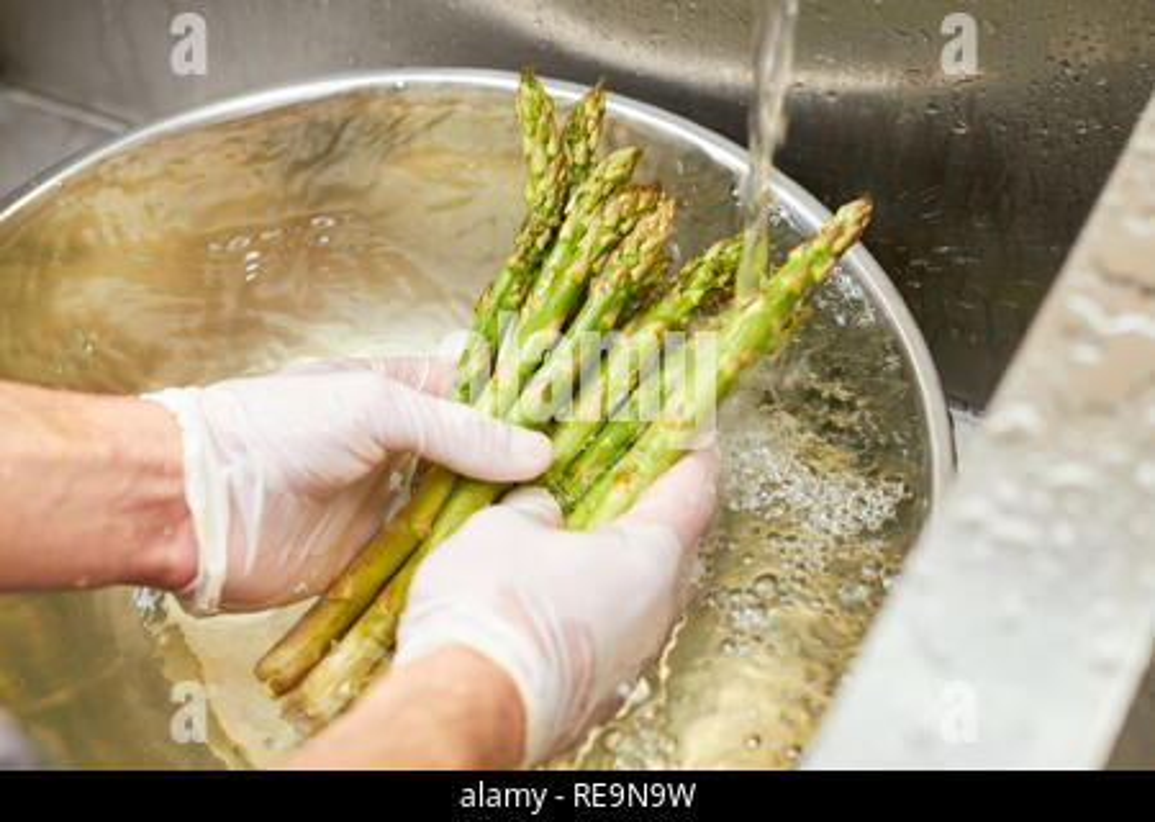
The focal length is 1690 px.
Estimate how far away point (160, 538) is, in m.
0.54
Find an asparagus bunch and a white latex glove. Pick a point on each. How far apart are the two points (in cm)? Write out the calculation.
Asparagus bunch: at (550, 373), depth ≈ 56.7 cm
White latex glove: at (319, 466), depth ≈ 54.4 cm
Difference across the image ≈ 8.0 cm
Depth difference = 56.7 - 54.4 = 2.3 cm
Total distance = √(difference across the image² + depth difference²) = √(8.0² + 2.3²) = 8.3 cm
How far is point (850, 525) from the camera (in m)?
0.57
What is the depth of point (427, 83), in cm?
65.2
